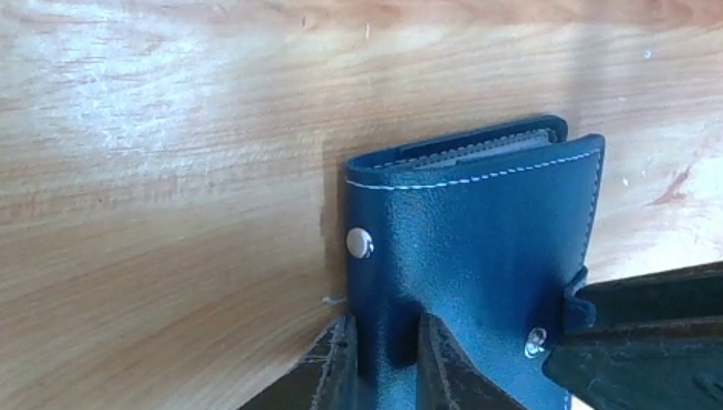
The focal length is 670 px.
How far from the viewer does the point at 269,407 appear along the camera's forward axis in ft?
0.29

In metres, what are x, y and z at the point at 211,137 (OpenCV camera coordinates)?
(-0.026, -0.012, 0.118)

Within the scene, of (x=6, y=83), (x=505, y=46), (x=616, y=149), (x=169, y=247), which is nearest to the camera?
(x=6, y=83)

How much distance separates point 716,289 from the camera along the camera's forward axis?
15.1 cm

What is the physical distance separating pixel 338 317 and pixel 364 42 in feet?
0.18

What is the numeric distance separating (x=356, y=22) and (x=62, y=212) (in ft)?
0.21

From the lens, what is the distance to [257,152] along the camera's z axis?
0.410ft

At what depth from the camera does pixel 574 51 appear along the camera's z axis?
17.8 cm

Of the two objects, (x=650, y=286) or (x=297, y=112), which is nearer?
(x=297, y=112)

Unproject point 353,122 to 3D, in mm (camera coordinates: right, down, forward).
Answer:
(-1, -17, 137)

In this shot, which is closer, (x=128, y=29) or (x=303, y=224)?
(x=128, y=29)

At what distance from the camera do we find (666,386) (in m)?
0.14

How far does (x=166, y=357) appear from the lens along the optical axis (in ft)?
0.41

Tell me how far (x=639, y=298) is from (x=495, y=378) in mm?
41

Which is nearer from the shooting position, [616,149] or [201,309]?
[201,309]

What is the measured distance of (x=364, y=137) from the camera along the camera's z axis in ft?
0.46

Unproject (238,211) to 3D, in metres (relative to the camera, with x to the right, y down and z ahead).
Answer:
(-0.023, 0.001, 0.126)

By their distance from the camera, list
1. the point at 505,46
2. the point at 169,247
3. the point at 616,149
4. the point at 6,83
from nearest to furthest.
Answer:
1. the point at 6,83
2. the point at 169,247
3. the point at 505,46
4. the point at 616,149

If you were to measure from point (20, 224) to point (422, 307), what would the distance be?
0.263 feet

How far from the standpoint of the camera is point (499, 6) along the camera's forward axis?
6.10 inches

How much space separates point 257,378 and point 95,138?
0.199 feet

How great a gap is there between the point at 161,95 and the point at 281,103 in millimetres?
23

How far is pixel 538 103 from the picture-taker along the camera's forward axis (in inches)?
6.84
